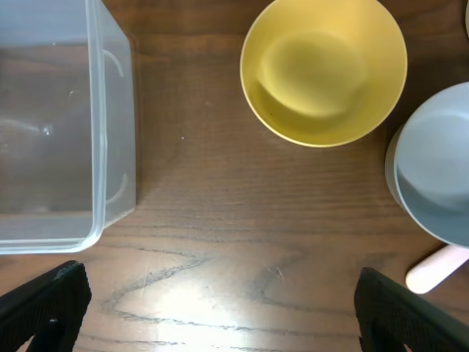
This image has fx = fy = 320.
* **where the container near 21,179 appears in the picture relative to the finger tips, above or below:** above
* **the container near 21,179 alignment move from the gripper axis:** 0.187 m to the left, 0.057 m down
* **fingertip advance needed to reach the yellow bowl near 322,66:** 0.214 m
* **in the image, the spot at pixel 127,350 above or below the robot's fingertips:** below
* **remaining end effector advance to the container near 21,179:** 0.197 m
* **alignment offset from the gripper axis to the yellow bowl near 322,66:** 0.089 m to the right, 0.042 m up
